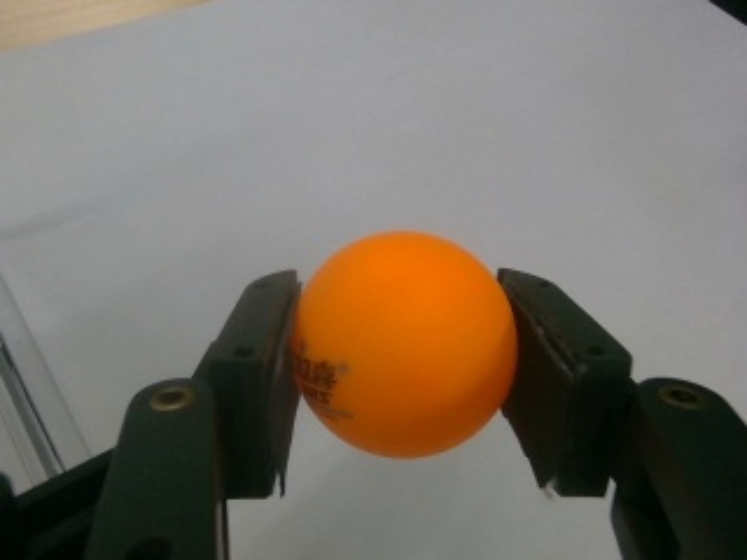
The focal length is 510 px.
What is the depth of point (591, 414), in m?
0.07
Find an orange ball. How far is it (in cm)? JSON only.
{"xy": [405, 332], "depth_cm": 6.2}
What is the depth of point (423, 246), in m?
0.07
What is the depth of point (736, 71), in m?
0.40
